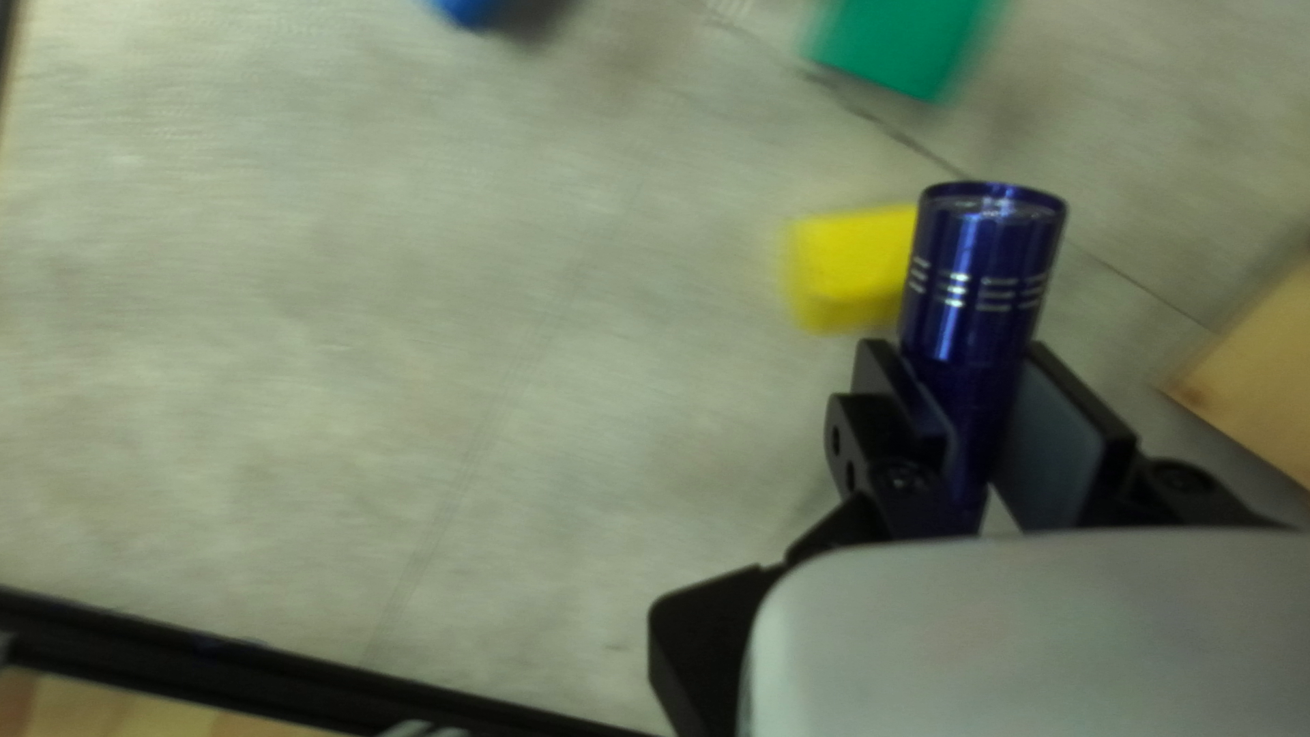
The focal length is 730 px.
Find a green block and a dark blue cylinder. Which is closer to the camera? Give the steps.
Green block: pixel (898, 41), depth ≈ 19.1 cm
Dark blue cylinder: pixel (989, 226), depth ≈ 13.6 cm
Compare the depths: 13.6 < 19.1
Closer to the camera: dark blue cylinder
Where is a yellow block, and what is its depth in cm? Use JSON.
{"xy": [848, 246], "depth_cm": 22.9}
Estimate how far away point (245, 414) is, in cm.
26.5
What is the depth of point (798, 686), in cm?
6.8
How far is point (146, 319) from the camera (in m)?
0.244
